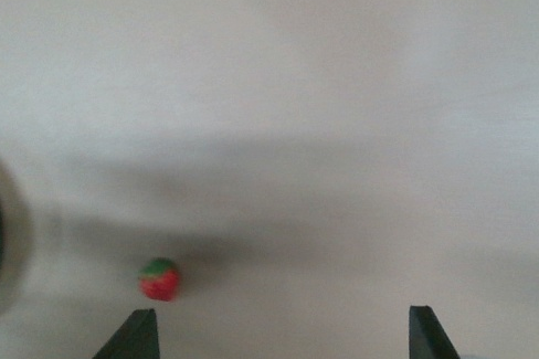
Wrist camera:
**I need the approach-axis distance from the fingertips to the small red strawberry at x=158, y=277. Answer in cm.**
18.9 centimetres

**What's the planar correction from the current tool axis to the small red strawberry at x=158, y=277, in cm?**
Left by 11.6 centimetres and down by 6.3 centimetres

